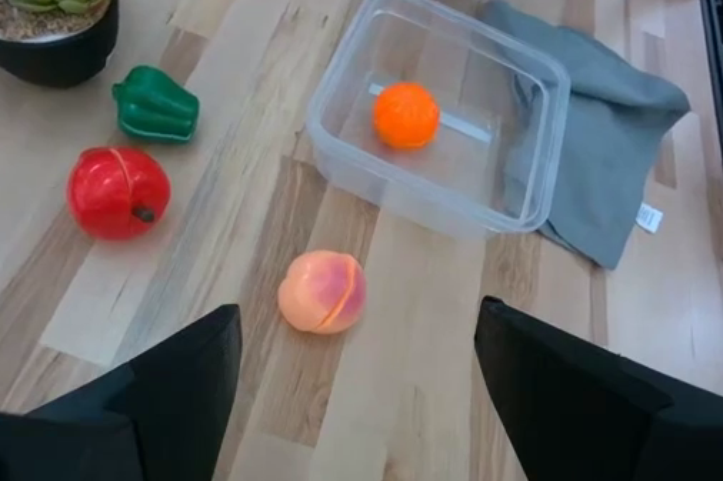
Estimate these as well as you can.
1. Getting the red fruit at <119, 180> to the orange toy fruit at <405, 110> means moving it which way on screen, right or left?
right
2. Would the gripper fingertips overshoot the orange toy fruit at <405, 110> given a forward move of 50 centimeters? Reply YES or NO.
YES
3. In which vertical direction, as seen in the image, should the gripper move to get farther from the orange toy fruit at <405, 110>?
down
